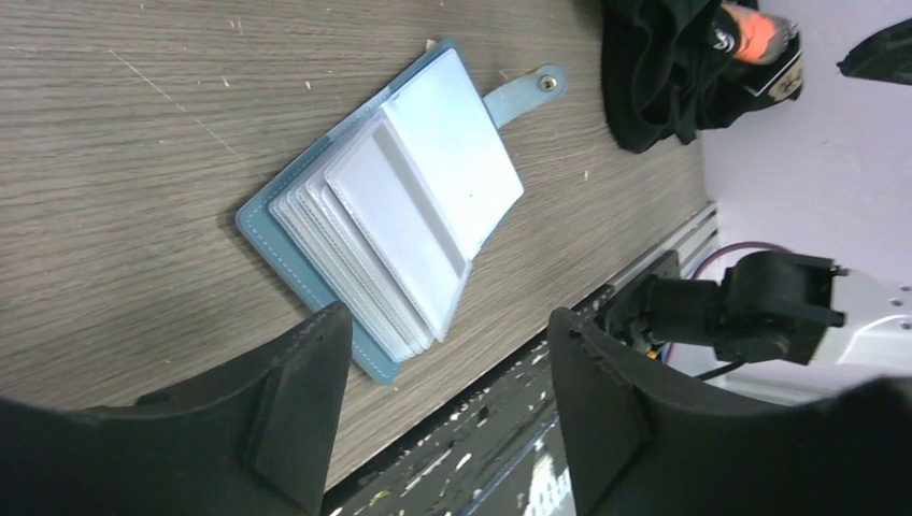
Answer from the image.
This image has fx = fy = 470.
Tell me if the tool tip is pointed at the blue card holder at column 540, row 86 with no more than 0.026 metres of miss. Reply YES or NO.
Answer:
NO
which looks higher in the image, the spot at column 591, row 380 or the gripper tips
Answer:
the gripper tips
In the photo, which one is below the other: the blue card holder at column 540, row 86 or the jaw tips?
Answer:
the jaw tips
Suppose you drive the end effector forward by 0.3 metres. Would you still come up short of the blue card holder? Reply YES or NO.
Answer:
NO
